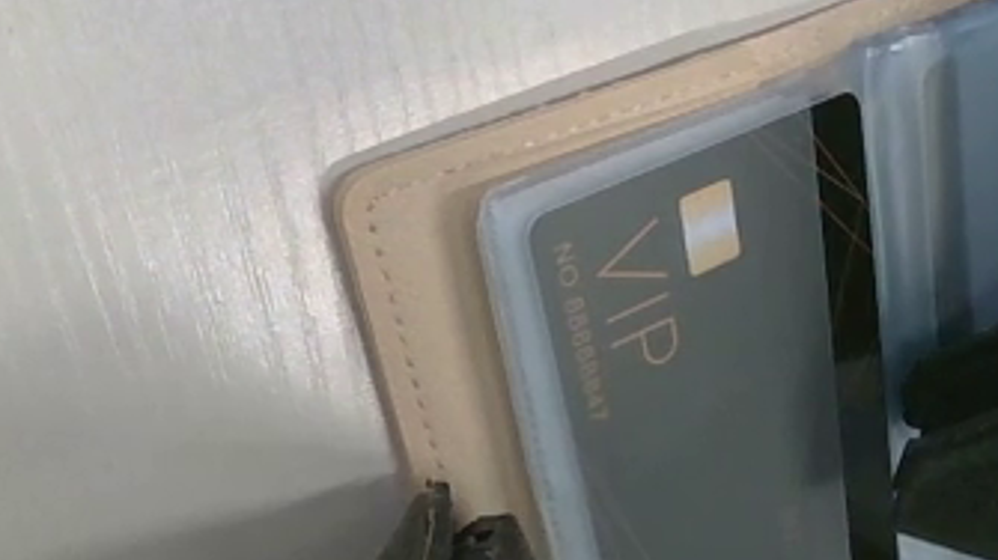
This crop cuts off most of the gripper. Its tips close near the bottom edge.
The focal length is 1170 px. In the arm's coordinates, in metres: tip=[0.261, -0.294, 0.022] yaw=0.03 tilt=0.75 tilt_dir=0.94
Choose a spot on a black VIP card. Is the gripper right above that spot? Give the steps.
Black VIP card: pixel (707, 287)
Spot straight below the gripper: (454, 522)
Gap right in the picture ~ 0.033 m
Gap up in the picture ~ 0.030 m
Picture right, in the arm's axes = (cos(yaw), sin(yaw)) = (cos(0.03), sin(0.03)) = (1.000, 0.030)
Picture up, in the arm's axes = (-sin(yaw), cos(yaw)) = (-0.030, 1.000)
Move = gap right * picture right + gap up * picture up = 0.033 * (1.000, 0.030) + 0.030 * (-0.030, 1.000) = (0.032, 0.031) m
Target = tip + move = (0.261, -0.294) + (0.032, 0.031) = (0.293, -0.263) m
Distance to move = sqrt(0.032**2 + 0.031**2) = 0.045 m
Lined up (within 0.02 m)? 0.045 >= 0.02, so no
